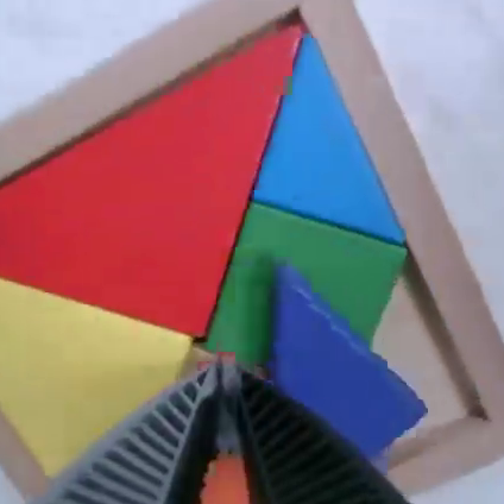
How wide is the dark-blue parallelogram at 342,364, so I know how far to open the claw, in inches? 0.7 in
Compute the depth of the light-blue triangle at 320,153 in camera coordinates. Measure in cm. 10.7 cm
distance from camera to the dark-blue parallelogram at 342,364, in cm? 10.8 cm
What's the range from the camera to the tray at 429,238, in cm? 11.2 cm
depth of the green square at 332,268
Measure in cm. 11.2 cm
